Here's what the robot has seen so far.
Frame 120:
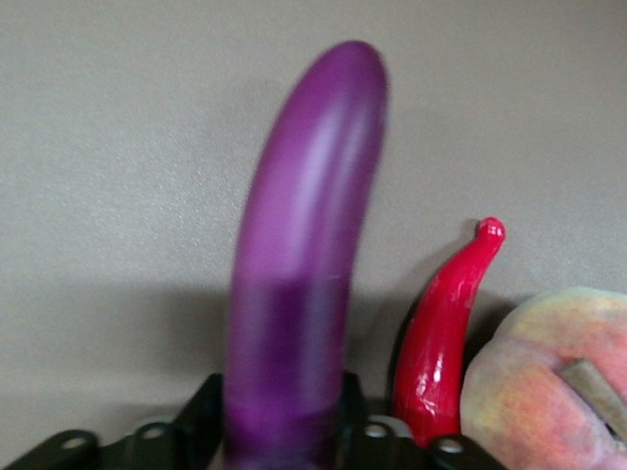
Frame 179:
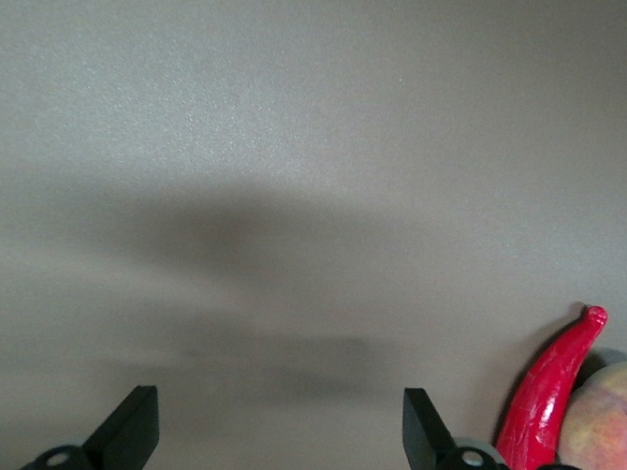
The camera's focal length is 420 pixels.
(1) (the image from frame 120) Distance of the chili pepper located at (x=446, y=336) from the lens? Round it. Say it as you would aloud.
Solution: Fifteen centimetres
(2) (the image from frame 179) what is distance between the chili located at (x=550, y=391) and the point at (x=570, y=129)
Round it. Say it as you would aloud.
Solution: Fourteen centimetres
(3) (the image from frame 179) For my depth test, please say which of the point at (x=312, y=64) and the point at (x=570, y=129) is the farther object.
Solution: The point at (x=570, y=129)
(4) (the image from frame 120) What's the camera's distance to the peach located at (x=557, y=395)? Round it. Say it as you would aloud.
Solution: Twelve centimetres
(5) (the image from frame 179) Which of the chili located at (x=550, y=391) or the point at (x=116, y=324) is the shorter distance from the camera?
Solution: The point at (x=116, y=324)
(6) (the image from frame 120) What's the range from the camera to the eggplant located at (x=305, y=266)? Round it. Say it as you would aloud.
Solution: Twelve centimetres
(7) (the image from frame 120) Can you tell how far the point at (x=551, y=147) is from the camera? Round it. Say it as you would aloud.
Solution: Eighteen centimetres
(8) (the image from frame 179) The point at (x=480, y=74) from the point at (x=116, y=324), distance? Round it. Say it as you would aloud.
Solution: Twenty centimetres
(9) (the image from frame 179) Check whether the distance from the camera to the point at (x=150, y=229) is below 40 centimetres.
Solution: Yes
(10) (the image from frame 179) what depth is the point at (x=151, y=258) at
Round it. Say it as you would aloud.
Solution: Eighteen centimetres
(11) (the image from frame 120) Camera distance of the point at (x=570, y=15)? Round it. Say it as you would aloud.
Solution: Nineteen centimetres
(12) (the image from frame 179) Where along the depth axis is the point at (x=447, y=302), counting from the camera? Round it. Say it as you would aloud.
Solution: Twenty-two centimetres
